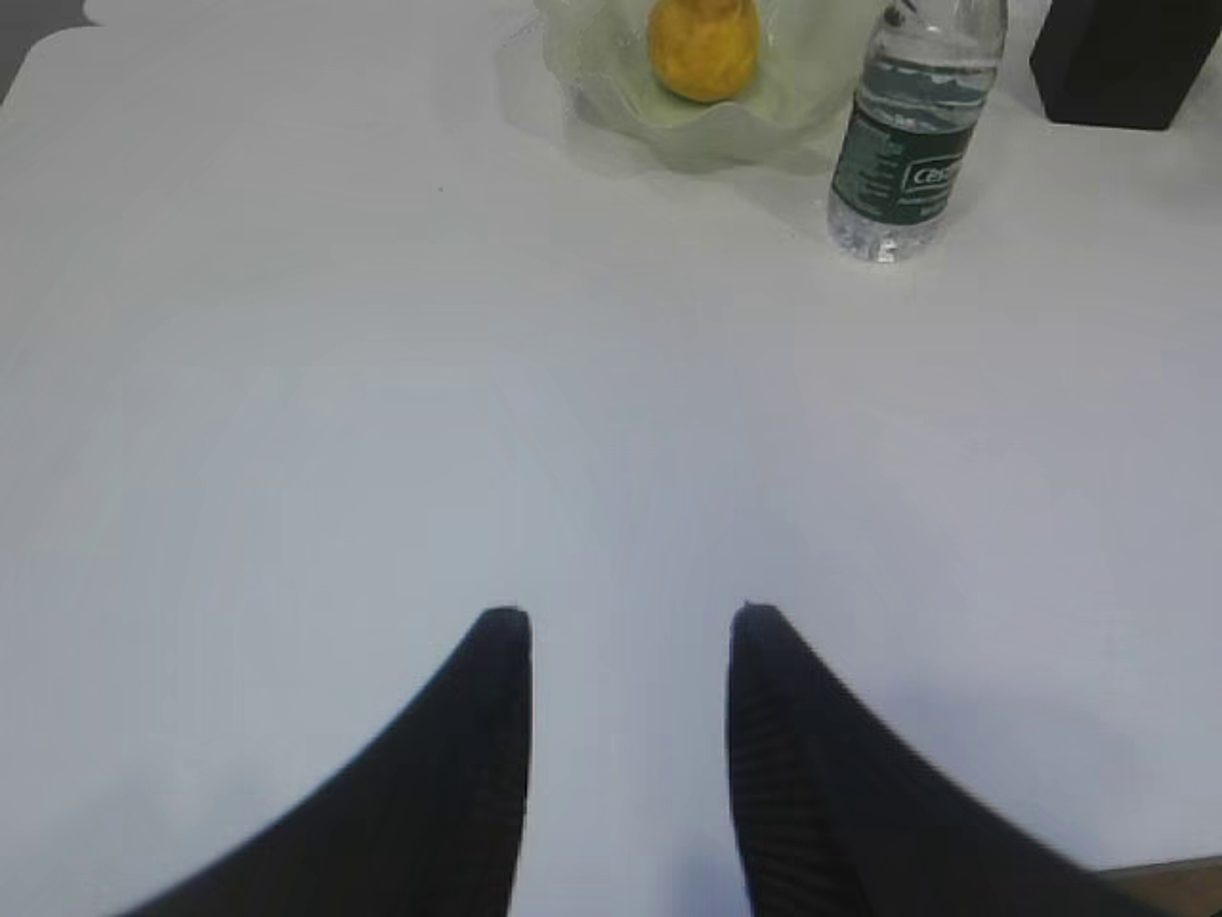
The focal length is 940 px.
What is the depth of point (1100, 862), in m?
0.315
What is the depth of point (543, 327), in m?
0.463
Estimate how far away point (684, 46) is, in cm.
54.8
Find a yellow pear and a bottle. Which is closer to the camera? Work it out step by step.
Yellow pear: at (701, 39), depth: about 54.3 cm
Bottle: at (936, 48), depth: about 41.0 cm
Depths: 41.0 < 54.3
Closer to the camera: bottle
